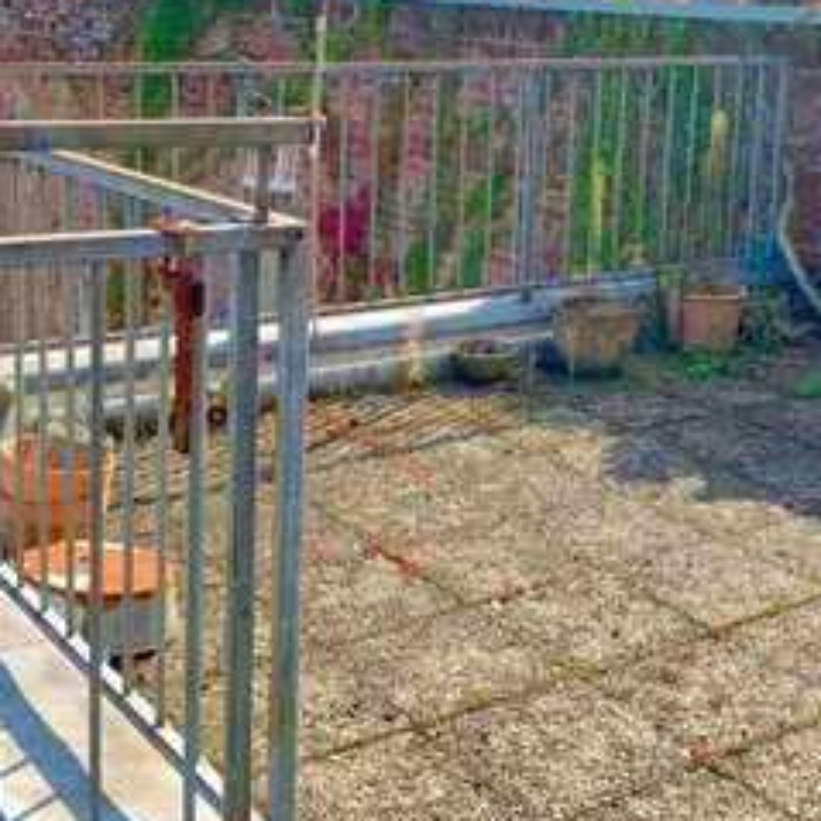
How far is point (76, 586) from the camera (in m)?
2.924
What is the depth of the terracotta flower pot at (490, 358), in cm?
500.4
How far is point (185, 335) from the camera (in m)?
2.123
